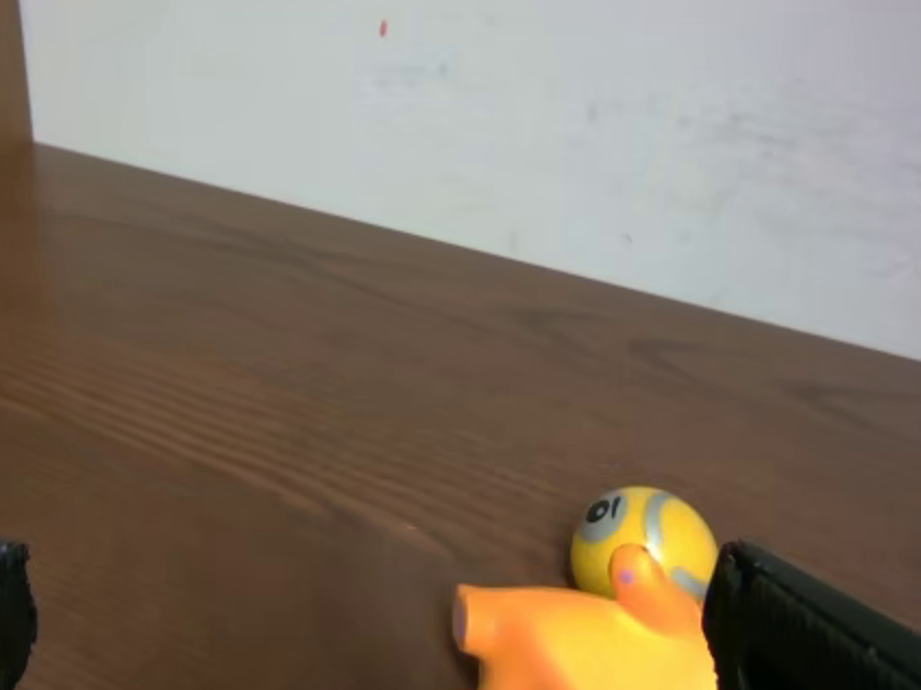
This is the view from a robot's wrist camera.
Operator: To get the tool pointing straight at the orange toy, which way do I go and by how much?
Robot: 0.071 metres right and 0.110 metres down.
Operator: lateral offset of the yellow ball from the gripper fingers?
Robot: 0.112 metres right.
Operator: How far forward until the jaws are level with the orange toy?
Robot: Approx. 0.077 metres.
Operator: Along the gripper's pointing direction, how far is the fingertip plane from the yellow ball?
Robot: Approx. 0.150 metres.
